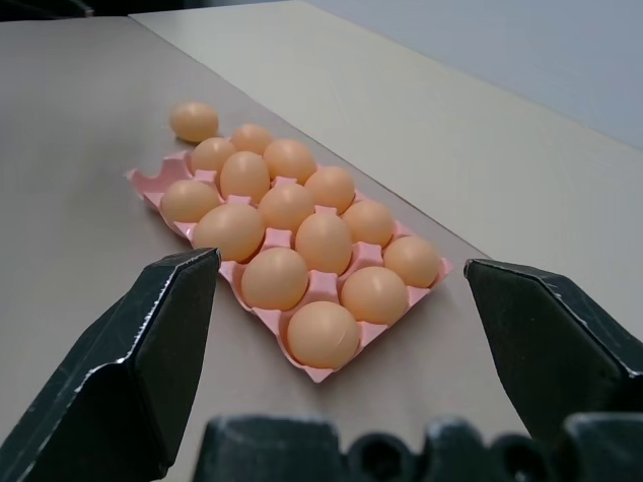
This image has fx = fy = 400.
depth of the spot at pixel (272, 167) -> 33.6 centimetres
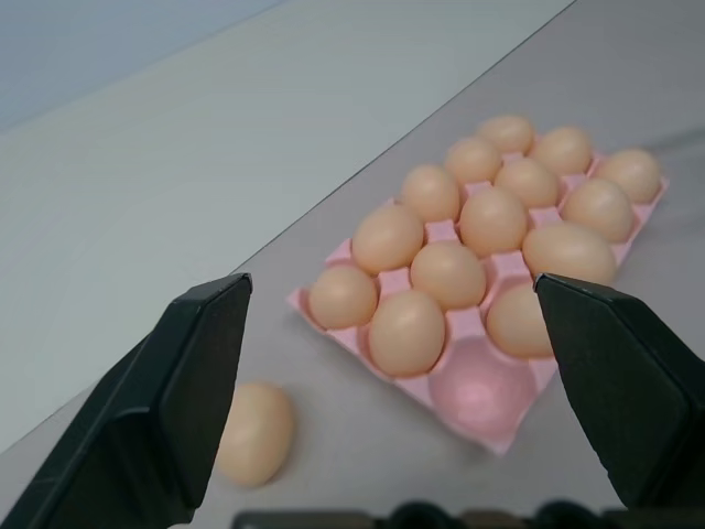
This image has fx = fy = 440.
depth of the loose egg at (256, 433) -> 19.2 centimetres
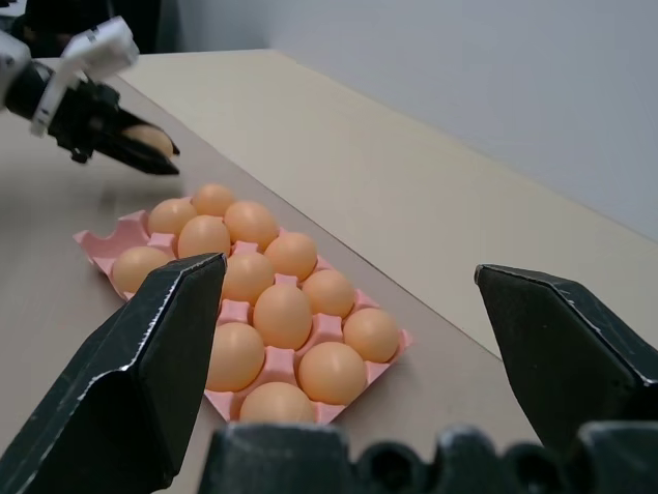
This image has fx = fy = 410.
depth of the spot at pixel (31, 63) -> 32.0 centimetres
